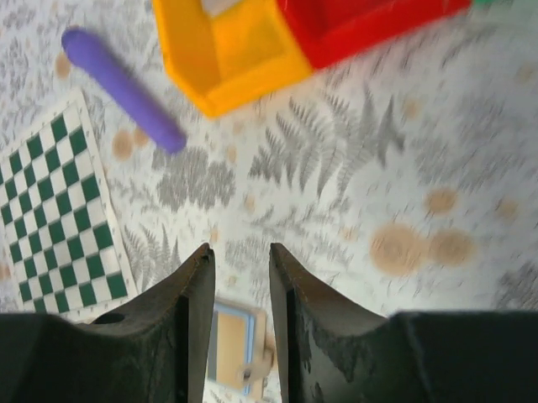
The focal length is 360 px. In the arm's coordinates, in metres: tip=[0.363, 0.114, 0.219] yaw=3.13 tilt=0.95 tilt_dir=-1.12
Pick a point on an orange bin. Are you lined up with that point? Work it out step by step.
Orange bin: at (234, 58)
Where the gripper would land if it went straight down: (367, 212)
Offset right in the image: about -0.136 m
Offset up in the image: about 0.159 m
Image right, in the arm's axes = (cos(yaw), sin(yaw)) = (cos(3.13), sin(3.13)) = (-1.000, 0.012)
Image up, in the arm's axes = (-sin(yaw), cos(yaw)) = (-0.012, -1.000)
Move = offset right * image right + offset up * image up = -0.136 * (-1.000, 0.012) + 0.159 * (-0.012, -1.000) = (0.134, -0.161) m
New position = tip + move = (0.363, 0.114) + (0.134, -0.161) = (0.497, -0.047) m
Distance to move = sqrt(0.134^2 + (-0.161)^2) = 0.209 m
Lined up (within 0.02 m)? 0.209 >= 0.02, so no
